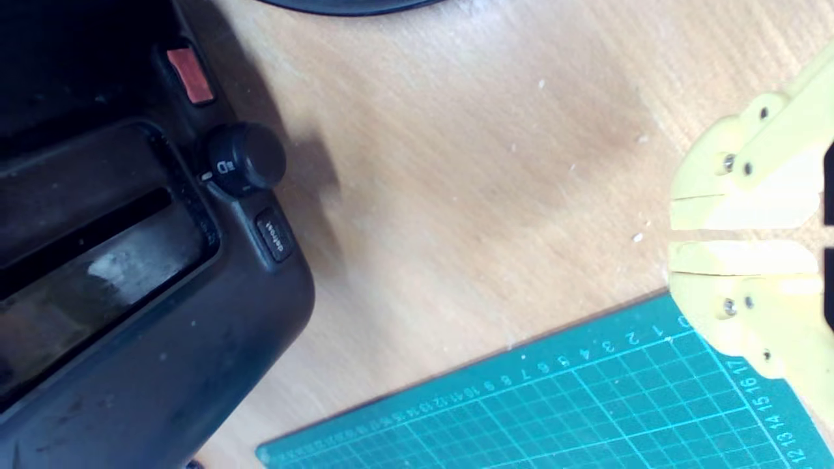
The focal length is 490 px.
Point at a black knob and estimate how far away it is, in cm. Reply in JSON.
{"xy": [247, 158], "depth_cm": 23.9}
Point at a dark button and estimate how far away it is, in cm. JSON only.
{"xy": [270, 222], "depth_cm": 27.1}
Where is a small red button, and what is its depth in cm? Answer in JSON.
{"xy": [184, 60], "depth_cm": 24.0}
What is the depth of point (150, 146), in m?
0.220
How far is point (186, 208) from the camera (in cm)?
23.1
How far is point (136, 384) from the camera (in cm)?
19.6
